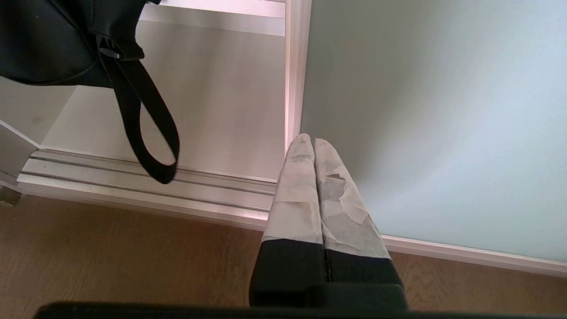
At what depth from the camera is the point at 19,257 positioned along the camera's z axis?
565 millimetres

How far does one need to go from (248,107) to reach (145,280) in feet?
1.388

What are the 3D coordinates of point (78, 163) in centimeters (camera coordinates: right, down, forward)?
(-44.2, 0.5, 59.5)

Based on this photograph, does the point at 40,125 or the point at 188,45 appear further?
the point at 188,45

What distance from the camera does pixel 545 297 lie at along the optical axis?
1.947ft

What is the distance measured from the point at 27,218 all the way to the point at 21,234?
3.3 centimetres

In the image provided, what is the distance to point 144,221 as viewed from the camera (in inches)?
24.01

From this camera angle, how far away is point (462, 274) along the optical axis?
0.613 meters

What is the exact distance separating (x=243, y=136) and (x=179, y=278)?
1.053ft

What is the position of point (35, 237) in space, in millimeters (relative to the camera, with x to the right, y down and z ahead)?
(-525, 161, 584)

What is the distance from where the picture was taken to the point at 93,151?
0.606 metres

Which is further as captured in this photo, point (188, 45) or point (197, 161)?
point (188, 45)

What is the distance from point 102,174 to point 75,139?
11.2 centimetres

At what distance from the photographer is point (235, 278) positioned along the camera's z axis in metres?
0.568

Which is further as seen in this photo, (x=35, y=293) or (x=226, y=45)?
(x=226, y=45)

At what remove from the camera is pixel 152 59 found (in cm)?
71.4

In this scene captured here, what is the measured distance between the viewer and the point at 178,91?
26.59 inches

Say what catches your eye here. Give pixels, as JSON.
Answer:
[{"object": "sliding wardrobe door", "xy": [443, 110]}]
